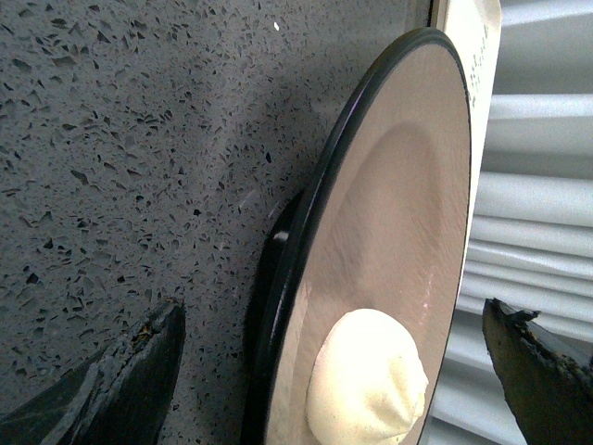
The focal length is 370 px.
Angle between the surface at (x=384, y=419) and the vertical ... 45 degrees
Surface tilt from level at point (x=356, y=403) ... 74 degrees
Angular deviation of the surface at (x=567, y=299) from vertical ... 8 degrees
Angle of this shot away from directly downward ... 58 degrees
